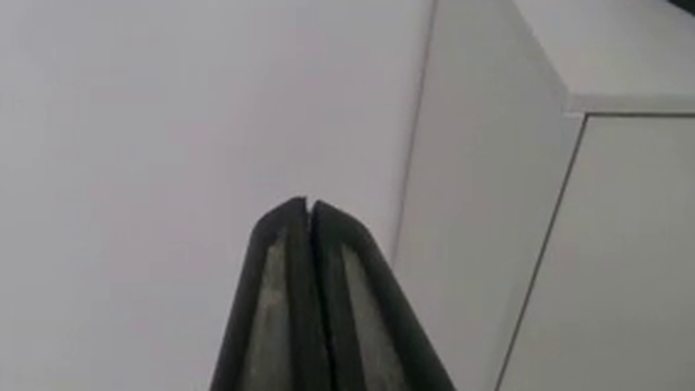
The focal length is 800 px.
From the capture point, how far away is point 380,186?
724mm

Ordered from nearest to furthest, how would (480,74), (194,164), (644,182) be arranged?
(644,182) < (480,74) < (194,164)

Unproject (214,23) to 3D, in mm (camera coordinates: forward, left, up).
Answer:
(622, 105, 132)

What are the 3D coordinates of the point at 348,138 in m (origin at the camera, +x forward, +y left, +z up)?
(0.691, 0.002, 0.048)

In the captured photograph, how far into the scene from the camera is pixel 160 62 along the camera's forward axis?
2.083ft

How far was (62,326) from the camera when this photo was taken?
79.5cm

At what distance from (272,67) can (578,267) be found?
0.33m

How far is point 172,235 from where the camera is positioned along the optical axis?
736 mm

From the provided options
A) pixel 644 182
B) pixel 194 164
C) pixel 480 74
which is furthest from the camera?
pixel 194 164

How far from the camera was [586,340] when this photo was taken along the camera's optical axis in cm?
44.4

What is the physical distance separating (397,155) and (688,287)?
320 millimetres

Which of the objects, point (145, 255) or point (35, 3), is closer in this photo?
point (35, 3)

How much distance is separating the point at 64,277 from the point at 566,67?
551 mm

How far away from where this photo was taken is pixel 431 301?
1.991 feet

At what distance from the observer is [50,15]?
60.1 centimetres

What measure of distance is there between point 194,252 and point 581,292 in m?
0.42

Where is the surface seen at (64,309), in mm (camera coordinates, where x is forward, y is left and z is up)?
(781, 289, -115)

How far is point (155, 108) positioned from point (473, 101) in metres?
0.28

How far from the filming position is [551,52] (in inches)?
15.24

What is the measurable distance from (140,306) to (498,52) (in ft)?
1.56

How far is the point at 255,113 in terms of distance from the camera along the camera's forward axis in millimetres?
668

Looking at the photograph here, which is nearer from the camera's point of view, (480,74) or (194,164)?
(480,74)
